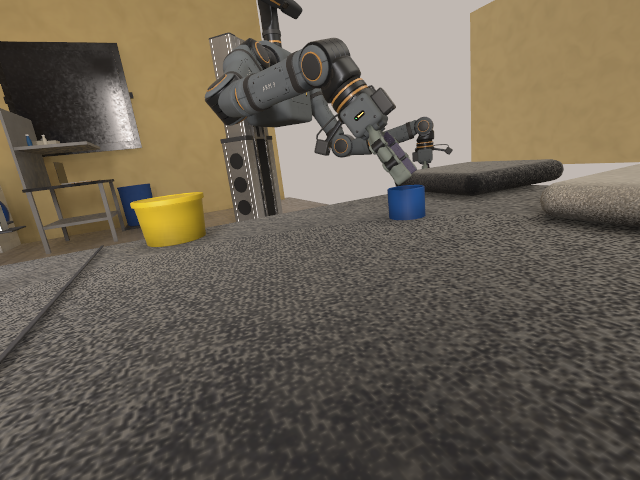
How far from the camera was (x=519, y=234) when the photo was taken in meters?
0.407

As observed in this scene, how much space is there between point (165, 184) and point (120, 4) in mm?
3021

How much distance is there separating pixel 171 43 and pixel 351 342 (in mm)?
7330

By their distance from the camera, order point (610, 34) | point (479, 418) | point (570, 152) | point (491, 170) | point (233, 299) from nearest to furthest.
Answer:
point (479, 418)
point (233, 299)
point (491, 170)
point (610, 34)
point (570, 152)

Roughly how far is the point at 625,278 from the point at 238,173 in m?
1.159

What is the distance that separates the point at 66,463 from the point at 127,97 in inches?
273.84

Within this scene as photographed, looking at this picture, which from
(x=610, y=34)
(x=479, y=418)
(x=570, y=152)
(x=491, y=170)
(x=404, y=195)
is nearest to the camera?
(x=479, y=418)

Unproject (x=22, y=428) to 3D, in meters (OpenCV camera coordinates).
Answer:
(-0.159, 0.100, 0.178)

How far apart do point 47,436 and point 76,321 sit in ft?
0.545

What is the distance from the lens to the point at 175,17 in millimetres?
5970

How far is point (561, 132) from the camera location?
7460mm

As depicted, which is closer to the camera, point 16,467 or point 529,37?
point 16,467

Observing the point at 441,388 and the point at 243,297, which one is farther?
the point at 243,297

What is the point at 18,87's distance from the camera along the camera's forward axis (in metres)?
5.153

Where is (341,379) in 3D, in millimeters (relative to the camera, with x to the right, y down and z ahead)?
(12, 78, 186)

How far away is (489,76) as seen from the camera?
8.743 meters

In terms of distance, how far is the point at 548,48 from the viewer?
24.112 feet

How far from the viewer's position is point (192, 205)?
0.592 m

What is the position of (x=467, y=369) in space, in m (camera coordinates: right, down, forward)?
(0.080, 0.070, 0.182)

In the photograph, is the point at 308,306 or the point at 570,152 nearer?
the point at 308,306

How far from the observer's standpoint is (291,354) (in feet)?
0.708

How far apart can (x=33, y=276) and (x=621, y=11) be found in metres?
9.224

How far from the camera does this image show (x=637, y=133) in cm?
628.2
